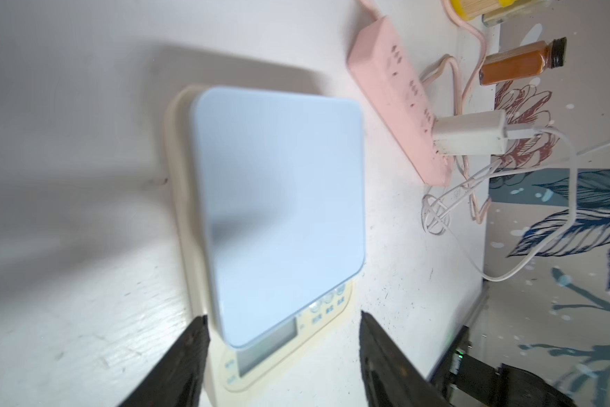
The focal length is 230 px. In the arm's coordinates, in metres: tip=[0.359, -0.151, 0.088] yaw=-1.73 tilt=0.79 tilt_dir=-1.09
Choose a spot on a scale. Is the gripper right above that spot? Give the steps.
Scale: pixel (265, 154)
Spot straight below the gripper: (238, 296)
Gap right in the picture: about 0.016 m
Gap up in the picture: about 0.069 m
Picture right, in the arm's axes = (cos(yaw), sin(yaw)) = (cos(-1.73), sin(-1.73)) = (-0.159, -0.987)
Picture up, in the arm's axes = (-sin(yaw), cos(yaw)) = (0.987, -0.159)
Move = gap right * picture right + gap up * picture up = 0.016 * (-0.159, -0.987) + 0.069 * (0.987, -0.159) = (0.066, -0.027) m
Target = tip + move = (0.359, -0.151) + (0.066, -0.027) = (0.425, -0.178) m
Length of the move = sqrt(0.066^2 + (-0.027)^2) = 0.071 m
Lined up (within 0.02 m)? 0.071 >= 0.02, so no
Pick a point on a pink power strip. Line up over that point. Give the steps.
Pink power strip: pixel (383, 73)
Spot straight below the gripper: (238, 296)
Gap right in the picture: about 0.137 m
Gap up in the picture: about 0.143 m
Picture right, in the arm's axes = (cos(yaw), sin(yaw)) = (cos(-1.73), sin(-1.73)) = (-0.159, -0.987)
Picture up, in the arm's axes = (-sin(yaw), cos(yaw)) = (0.987, -0.159)
Move = gap right * picture right + gap up * picture up = 0.137 * (-0.159, -0.987) + 0.143 * (0.987, -0.159) = (0.119, -0.158) m
Target = tip + move = (0.359, -0.151) + (0.119, -0.158) = (0.478, -0.309) m
Length of the move = sqrt(0.119^2 + (-0.158)^2) = 0.198 m
Lined up already (within 0.02 m)? 0.198 >= 0.02, so no
